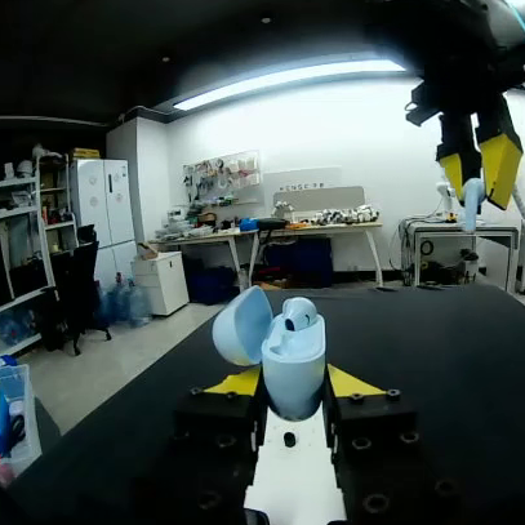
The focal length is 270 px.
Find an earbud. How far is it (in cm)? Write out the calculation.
Location: (298, 308)
Edges: (283, 314), (316, 314)
Size in pixels = 316 − 283 = 33 px
Physical size ≈ 1.5 cm
Depth = focal length × physical size / size in pixels = 270 × 1.5 / 33 = 12.3 cm
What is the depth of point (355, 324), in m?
0.488
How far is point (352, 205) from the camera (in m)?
2.940
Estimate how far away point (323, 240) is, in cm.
291.3
